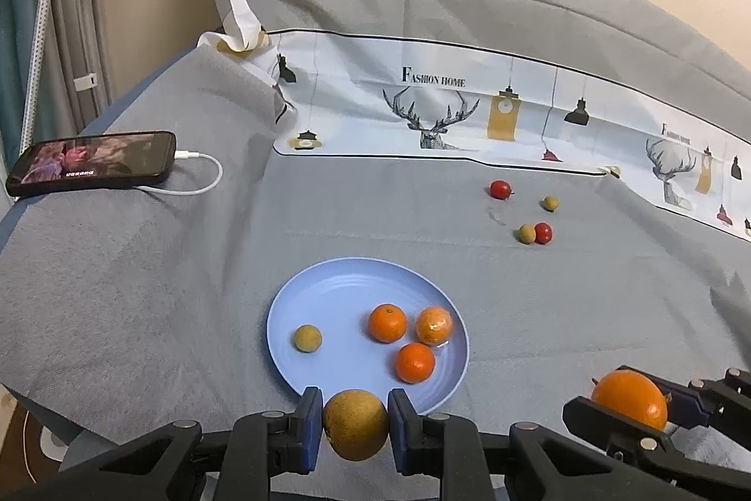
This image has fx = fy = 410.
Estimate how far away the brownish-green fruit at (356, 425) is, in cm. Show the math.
True size ≈ 2.4 cm
Opposite edges: (352, 389), (360, 461)
Apparent size = √((360 - 352)² + (461 - 389)²) = 72 px
Depth = focal length × true size / apparent size = 410 × 2.4 / 72 = 13.7 cm
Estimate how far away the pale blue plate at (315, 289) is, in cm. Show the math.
True size ≈ 20.1 cm
Opposite edges: (266, 320), (470, 343)
Apparent size = √((470 - 266)² + (343 - 320)²) = 205 px
Depth = focal length × true size / apparent size = 410 × 20.1 / 205 = 40.2 cm
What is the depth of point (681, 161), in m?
0.703
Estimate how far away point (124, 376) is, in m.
0.226
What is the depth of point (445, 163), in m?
0.657
